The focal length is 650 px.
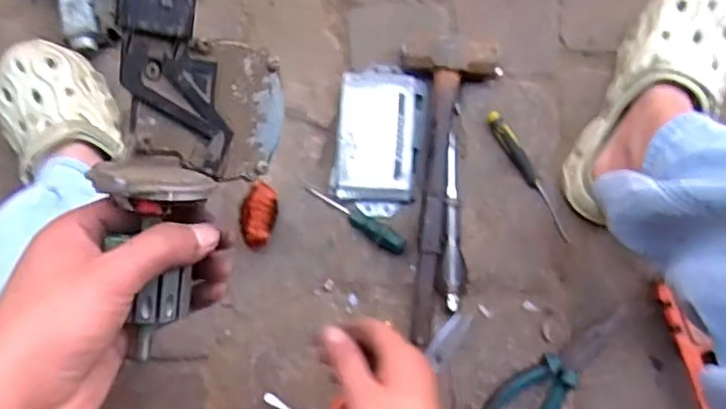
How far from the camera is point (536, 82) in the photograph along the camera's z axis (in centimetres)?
70.3

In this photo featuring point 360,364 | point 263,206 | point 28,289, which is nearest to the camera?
point 28,289

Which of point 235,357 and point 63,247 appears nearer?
point 63,247

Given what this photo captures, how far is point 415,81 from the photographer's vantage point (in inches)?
27.09

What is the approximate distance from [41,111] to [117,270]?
0.432 meters

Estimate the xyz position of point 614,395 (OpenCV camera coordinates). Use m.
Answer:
(0.256, 0.194, 0.661)

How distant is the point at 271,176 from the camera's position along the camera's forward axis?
0.696 metres

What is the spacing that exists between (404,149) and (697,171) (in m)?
0.279

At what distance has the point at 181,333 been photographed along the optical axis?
0.672m

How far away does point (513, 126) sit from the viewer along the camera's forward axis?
0.685 metres

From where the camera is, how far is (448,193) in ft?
2.240

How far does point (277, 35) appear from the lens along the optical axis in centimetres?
70.2

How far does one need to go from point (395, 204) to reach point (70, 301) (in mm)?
457

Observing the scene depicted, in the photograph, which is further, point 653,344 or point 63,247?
point 653,344

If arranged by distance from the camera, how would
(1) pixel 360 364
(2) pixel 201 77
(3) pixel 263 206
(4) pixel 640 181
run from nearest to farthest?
(2) pixel 201 77, (1) pixel 360 364, (4) pixel 640 181, (3) pixel 263 206

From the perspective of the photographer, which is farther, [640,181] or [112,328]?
[640,181]

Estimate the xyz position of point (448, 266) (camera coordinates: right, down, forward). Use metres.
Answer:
(0.088, 0.064, 0.667)

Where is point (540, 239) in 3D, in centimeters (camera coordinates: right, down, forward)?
(18.5, 3.6, 67.9)

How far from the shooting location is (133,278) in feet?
0.900

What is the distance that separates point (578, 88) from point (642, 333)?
26.3cm

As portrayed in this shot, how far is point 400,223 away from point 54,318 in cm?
46.3

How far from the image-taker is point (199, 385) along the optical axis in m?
0.672

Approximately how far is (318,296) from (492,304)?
18.2 cm
